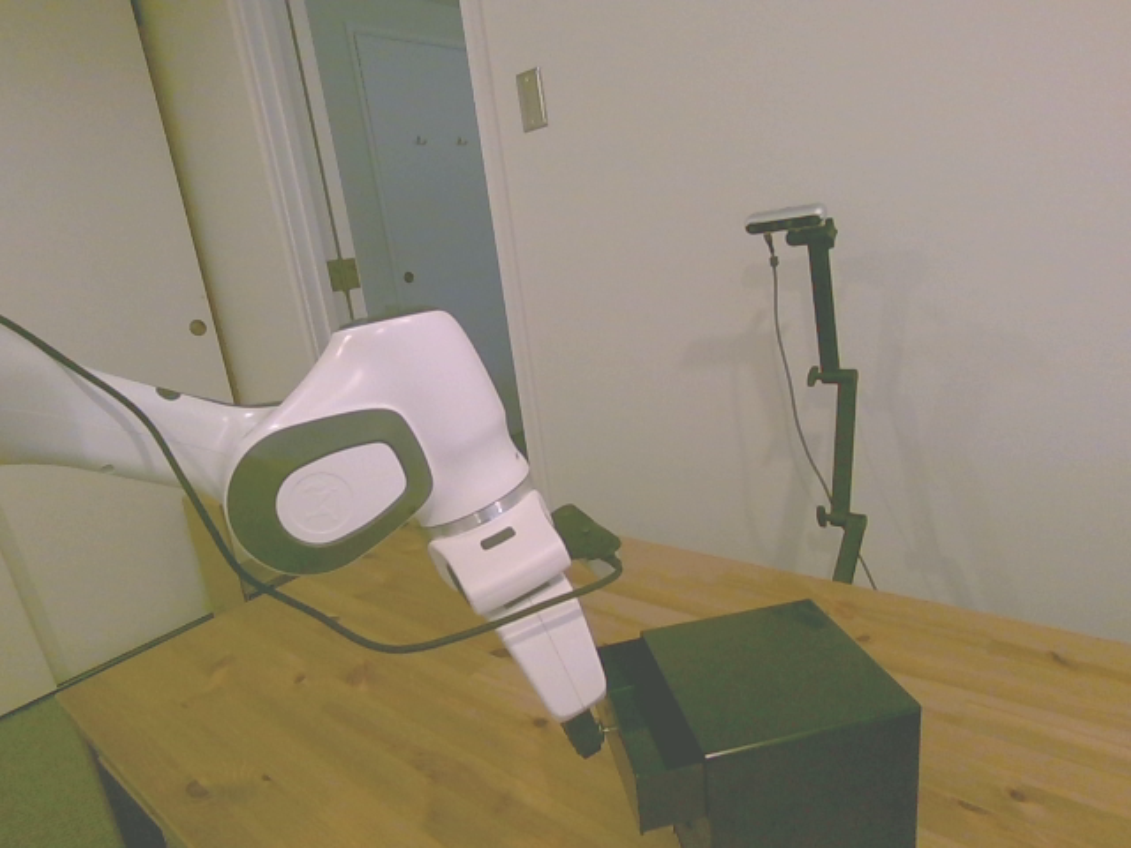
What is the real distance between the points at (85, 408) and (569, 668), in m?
0.326
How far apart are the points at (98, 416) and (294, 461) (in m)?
0.153
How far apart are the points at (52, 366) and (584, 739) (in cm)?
41.6
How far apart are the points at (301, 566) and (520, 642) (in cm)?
12.8
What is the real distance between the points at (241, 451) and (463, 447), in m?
0.122
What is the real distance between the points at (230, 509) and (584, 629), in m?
0.205
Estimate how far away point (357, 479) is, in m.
0.378
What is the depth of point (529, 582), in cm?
39.6
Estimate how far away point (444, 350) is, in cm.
41.4
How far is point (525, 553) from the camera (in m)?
0.403
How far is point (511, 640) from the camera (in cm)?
39.2
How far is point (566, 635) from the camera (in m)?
0.398
